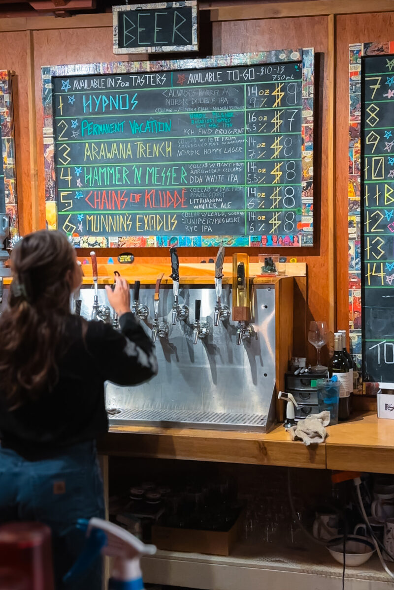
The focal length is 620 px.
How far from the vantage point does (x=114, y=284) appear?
8.87 ft

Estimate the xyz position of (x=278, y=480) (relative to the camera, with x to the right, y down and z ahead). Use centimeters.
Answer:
(39, 90, 301)

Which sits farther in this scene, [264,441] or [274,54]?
[274,54]

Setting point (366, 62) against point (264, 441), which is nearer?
point (264, 441)

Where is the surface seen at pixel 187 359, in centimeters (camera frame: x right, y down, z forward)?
(-4, 27, 265)

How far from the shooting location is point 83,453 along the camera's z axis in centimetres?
169

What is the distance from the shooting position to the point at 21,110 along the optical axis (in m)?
3.21

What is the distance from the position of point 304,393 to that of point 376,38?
64.5 inches

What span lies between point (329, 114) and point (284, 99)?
0.72ft

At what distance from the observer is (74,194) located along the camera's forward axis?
10.4 ft

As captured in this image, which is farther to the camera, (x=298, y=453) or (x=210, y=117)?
(x=210, y=117)

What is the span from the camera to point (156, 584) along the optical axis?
104 inches

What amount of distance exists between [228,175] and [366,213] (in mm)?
668

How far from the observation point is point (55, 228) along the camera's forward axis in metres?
3.18

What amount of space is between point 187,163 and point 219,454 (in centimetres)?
143

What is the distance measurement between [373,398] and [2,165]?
2.18m

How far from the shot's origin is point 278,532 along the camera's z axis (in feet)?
8.84

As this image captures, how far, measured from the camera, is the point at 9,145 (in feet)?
10.4

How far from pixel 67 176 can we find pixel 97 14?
0.80 meters

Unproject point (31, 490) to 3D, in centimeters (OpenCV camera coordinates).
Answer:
(-43, 50, 160)

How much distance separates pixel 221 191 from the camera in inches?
118
